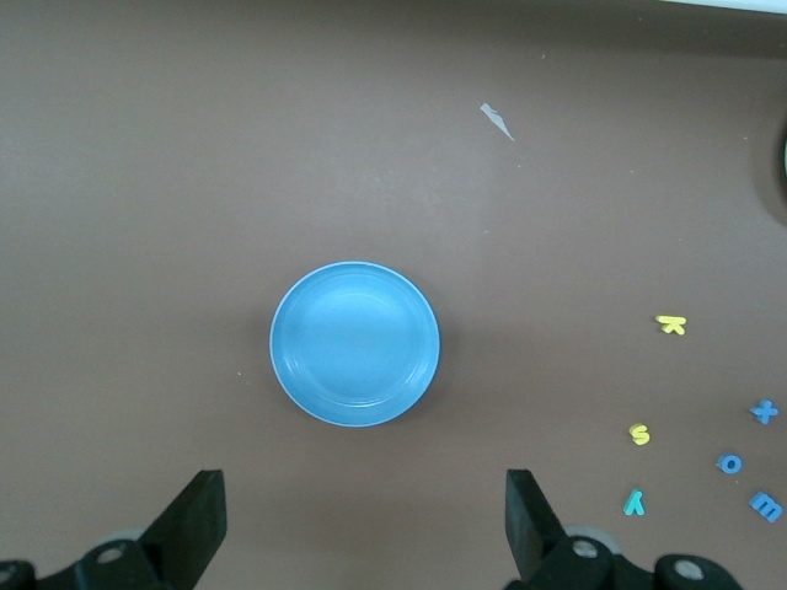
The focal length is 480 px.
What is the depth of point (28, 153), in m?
0.551
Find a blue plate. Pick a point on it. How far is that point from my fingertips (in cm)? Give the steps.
Where the fingertips would meet: at (367, 480), depth ~ 16.4 cm
Blue plate: at (353, 331), depth ~ 57.3 cm
Ahead = object depth - fingertip depth = 57.3 - 16.4 = 40.9 cm
Right of the fingertips ~ -4.2 cm
Down from the fingertips ~ -2.5 cm
Distance = sqrt(ahead**2 + right**2 + down**2) = sqrt(40.9**2 + (-4.2)**2 + (-2.5)**2) = 41.2 cm
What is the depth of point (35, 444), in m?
0.592
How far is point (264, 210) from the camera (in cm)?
56.1
